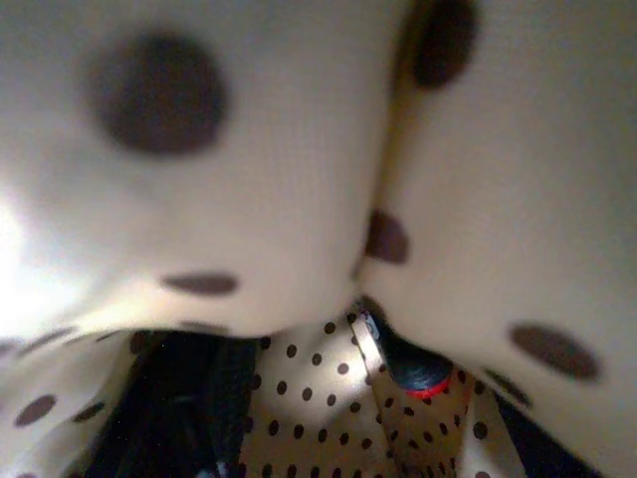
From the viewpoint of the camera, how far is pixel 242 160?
44mm

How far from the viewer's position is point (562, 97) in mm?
37

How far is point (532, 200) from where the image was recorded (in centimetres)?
4.0

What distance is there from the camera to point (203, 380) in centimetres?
6.0

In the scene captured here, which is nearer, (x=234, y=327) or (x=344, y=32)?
(x=344, y=32)

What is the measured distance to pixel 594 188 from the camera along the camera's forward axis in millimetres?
37

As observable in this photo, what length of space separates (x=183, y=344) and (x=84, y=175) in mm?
32

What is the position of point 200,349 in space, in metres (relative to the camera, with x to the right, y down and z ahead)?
(-0.018, 0.018, 0.063)

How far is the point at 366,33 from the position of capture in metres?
0.04

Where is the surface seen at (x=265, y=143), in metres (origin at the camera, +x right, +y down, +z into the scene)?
(-0.005, -0.010, 0.043)

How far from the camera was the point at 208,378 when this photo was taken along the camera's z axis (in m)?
0.06

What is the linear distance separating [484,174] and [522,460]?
0.06 metres

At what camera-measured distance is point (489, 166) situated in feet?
0.14

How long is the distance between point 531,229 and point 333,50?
2.8cm

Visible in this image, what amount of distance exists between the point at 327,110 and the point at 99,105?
0.076 ft

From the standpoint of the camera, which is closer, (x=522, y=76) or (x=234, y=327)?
(x=522, y=76)

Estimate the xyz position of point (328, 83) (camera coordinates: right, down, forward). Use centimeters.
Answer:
(0.2, -1.7, 4.2)

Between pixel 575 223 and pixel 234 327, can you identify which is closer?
pixel 575 223

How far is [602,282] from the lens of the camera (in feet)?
0.13
